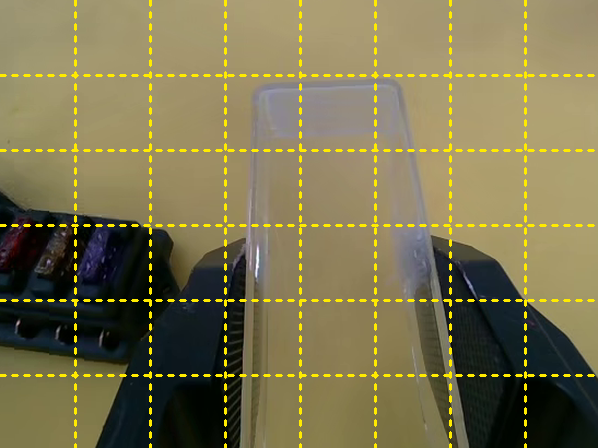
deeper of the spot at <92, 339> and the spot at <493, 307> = the spot at <92, 339>
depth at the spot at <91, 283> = 13 cm
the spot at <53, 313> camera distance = 13 cm
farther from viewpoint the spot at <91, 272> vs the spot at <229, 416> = the spot at <91, 272>
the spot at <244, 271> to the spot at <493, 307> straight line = 4 cm
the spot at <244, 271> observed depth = 8 cm
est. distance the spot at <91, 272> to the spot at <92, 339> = 2 cm
